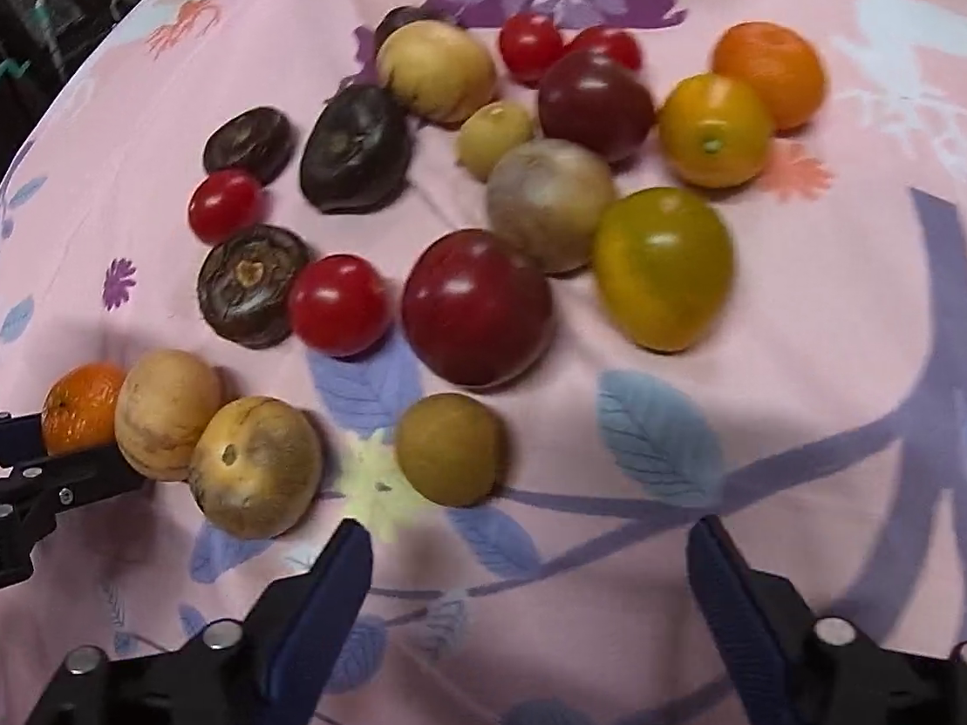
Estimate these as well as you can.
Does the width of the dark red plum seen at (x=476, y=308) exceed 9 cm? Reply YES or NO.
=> NO
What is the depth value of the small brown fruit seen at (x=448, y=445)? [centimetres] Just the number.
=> 12.8
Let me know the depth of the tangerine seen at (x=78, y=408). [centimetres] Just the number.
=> 13.8
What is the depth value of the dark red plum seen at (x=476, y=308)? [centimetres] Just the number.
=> 12.7
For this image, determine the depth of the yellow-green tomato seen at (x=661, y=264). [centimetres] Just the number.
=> 12.4
